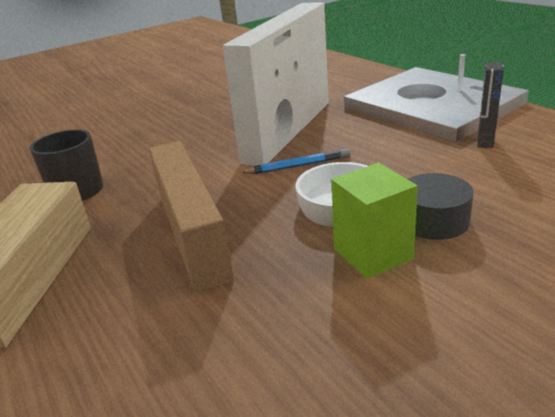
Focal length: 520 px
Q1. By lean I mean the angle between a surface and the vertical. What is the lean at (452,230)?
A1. 0°

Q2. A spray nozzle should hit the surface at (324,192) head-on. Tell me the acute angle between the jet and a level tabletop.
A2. 90°

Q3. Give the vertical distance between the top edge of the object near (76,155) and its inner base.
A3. 0.039 m

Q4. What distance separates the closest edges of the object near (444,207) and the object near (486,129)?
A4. 0.094 m

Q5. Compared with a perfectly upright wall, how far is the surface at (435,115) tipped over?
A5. 90°

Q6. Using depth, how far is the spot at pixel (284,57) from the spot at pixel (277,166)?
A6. 0.092 m

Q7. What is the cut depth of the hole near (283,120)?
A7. 0.014 m

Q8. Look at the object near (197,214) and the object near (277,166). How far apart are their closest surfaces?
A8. 0.043 m

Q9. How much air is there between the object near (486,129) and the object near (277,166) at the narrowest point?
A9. 0.102 m

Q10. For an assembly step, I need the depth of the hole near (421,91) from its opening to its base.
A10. 0.011 m

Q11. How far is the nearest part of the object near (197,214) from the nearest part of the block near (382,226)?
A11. 0.066 m

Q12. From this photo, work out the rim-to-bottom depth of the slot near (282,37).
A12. 0.007 m

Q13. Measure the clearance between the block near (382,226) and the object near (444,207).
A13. 0.015 m

